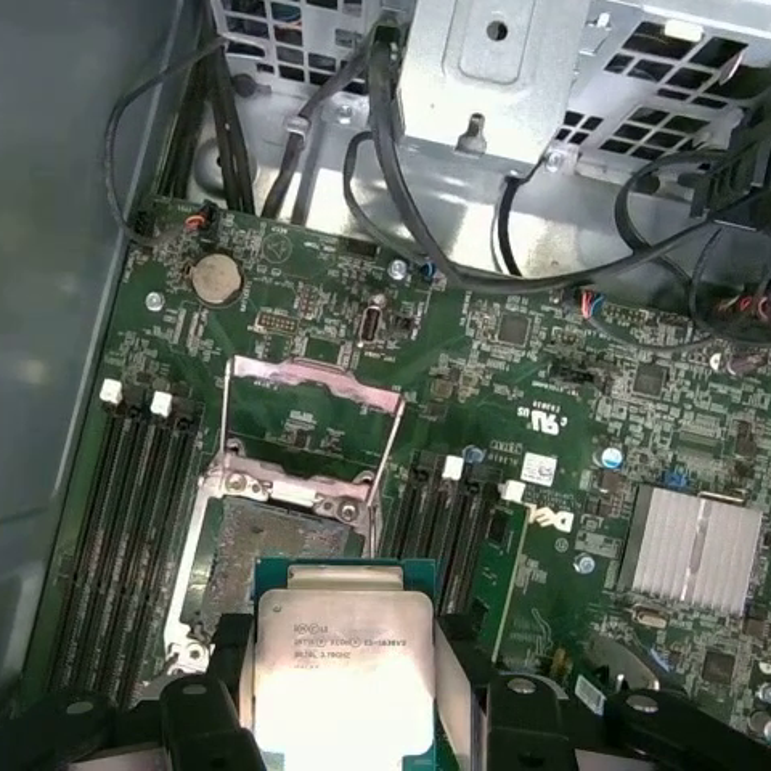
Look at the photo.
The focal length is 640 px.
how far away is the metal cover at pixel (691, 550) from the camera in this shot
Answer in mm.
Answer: It's about 243 mm away.
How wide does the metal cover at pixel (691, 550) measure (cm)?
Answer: 4.8 cm
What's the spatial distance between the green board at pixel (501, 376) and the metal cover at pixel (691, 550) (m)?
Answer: About 0.098 m.
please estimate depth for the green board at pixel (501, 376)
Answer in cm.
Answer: Roughly 25.9 cm.
